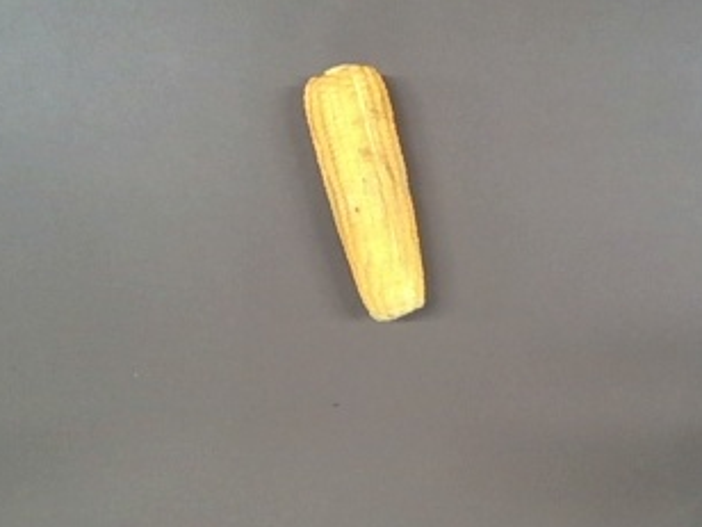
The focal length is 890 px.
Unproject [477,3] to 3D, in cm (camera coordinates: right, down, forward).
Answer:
(8.0, -16.4, 55.4)

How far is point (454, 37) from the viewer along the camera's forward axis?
557 mm

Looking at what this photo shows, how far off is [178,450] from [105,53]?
0.854 ft

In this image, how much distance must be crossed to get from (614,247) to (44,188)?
0.37 m

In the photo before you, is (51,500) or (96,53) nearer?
(96,53)

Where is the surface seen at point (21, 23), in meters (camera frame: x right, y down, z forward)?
(-0.203, -0.148, 0.566)

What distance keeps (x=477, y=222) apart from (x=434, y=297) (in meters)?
0.06

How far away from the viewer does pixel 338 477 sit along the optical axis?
59.6 cm

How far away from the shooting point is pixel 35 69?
56.9 centimetres

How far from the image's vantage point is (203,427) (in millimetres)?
595

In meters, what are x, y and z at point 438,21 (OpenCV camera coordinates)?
(0.056, -0.152, 0.556)

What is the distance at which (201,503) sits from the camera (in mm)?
601

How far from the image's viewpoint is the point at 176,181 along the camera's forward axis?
1.886ft

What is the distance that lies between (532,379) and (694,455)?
12.6 centimetres

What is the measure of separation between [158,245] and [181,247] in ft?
0.05

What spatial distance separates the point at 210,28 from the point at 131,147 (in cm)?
9.0

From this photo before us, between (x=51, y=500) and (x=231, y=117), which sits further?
(x=51, y=500)

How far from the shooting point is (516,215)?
570 mm

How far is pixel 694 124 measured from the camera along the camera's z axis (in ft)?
1.83

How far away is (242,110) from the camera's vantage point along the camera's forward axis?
56.7cm
